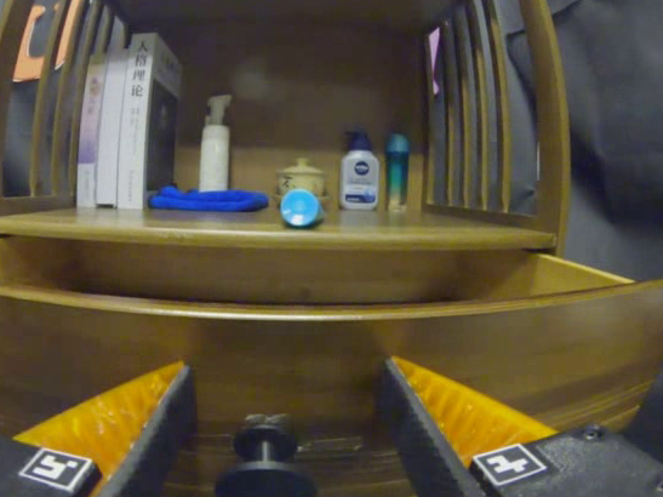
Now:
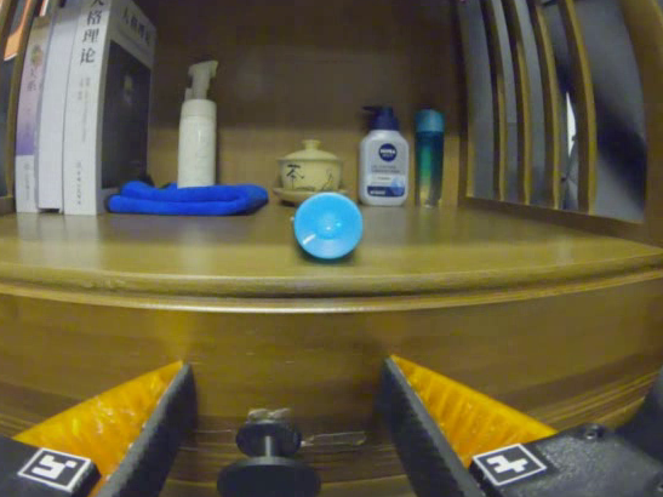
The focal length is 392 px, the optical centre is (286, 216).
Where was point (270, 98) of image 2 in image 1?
[272, 125]
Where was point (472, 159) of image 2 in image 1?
[431, 173]
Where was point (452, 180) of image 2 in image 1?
[416, 190]
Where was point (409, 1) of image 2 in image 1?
[384, 44]
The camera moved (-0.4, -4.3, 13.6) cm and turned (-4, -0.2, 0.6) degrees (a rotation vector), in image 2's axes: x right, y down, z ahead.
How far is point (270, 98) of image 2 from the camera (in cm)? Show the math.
Same point in image 1: (272, 125)
Lens distortion: too large to triangulate
Estimated depth ≈ 49.3 cm
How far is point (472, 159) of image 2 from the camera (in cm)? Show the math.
Same point in image 1: (431, 173)
Lens distortion: too large to triangulate
Estimated depth ≈ 48.5 cm
